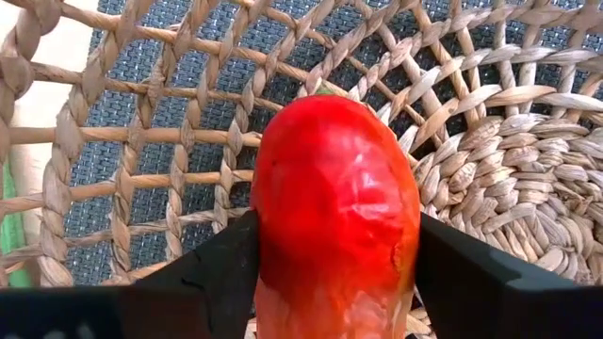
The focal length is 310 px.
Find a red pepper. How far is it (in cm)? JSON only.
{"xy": [335, 194], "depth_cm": 8.1}
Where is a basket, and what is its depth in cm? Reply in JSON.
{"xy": [507, 169], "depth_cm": 14.3}
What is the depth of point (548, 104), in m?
0.139
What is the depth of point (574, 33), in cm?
12.9
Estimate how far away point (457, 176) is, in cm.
14.5
